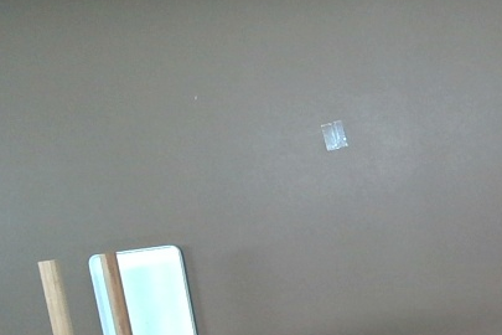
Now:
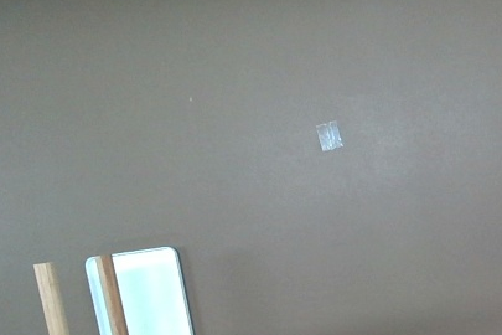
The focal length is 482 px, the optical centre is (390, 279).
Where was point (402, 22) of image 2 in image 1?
[408, 23]
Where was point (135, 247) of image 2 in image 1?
[139, 245]
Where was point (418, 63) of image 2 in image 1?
[424, 64]
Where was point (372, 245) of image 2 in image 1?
[376, 245]
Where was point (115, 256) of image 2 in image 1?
[120, 254]
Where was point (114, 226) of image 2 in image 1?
[118, 224]
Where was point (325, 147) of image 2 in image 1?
[330, 146]
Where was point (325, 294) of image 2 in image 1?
[328, 294]
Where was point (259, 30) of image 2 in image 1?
[265, 29]
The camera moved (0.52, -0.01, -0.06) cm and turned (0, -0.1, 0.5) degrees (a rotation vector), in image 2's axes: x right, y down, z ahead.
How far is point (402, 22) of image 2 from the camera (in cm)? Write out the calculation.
Match in image 1: (408, 23)
Lens distortion: small
Corrected for the turn = (408, 23) rotated by (0, 0.1, -0.5) degrees = (407, 23)
Disparity in x = 407 − 402 = 5 px, too small to triangulate
Depth ≈ 53.8 cm
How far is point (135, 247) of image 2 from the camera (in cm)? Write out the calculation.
Match in image 1: (139, 245)
Lens distortion: small
Corrected for the turn = (139, 245) rotated by (0, 0.1, -0.5) degrees = (140, 247)
Disparity in x = 140 − 135 = 5 px, too small to triangulate
Depth ≈ 56.2 cm
